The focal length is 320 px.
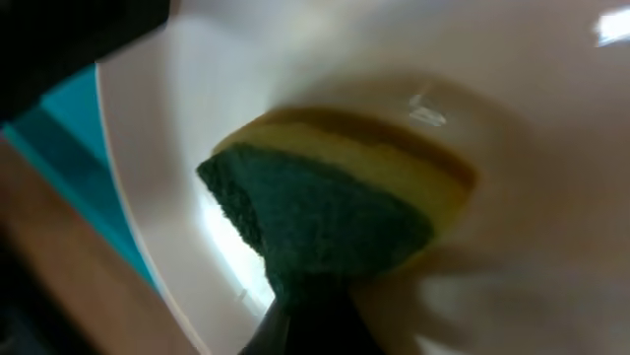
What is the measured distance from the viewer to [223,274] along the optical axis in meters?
0.11

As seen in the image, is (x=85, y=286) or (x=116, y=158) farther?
(x=85, y=286)

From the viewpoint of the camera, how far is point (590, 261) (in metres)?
0.07

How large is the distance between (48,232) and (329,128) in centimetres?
20.9

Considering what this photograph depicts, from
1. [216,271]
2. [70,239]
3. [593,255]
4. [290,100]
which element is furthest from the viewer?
[70,239]

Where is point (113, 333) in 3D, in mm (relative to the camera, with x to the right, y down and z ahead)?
(-121, 96, 192)

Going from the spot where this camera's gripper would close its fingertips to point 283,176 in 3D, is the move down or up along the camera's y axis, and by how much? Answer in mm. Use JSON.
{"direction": "up", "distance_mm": 35}

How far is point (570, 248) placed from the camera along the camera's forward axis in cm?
6.6

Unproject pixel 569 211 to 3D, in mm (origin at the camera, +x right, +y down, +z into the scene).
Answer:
(53, 7, 65)

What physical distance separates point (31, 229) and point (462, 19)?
263 millimetres

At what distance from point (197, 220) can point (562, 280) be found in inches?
4.20

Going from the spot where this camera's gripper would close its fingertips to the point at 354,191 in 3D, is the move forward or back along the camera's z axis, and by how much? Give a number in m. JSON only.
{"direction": "back", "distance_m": 0.021}

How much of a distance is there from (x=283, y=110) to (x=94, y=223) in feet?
0.31

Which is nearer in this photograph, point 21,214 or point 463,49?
point 463,49

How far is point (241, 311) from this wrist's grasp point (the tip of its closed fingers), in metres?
0.03

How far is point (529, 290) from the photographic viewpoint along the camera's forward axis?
0.236 ft

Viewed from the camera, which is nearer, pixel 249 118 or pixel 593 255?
pixel 593 255

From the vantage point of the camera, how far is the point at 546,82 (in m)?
0.06

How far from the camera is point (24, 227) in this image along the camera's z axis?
21.0 centimetres

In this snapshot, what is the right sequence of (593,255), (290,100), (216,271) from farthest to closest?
(216,271) → (290,100) → (593,255)

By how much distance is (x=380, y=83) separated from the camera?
74mm

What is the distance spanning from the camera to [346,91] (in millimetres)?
79

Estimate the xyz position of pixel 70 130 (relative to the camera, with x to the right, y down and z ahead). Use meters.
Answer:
(-0.108, -0.020, 0.141)

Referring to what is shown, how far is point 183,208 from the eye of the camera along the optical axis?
114 mm

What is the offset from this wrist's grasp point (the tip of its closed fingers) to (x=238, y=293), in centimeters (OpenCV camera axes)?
(-2.6, 0.7, 1.8)

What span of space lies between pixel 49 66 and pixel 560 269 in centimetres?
12.1

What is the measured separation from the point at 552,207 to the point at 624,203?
11 mm
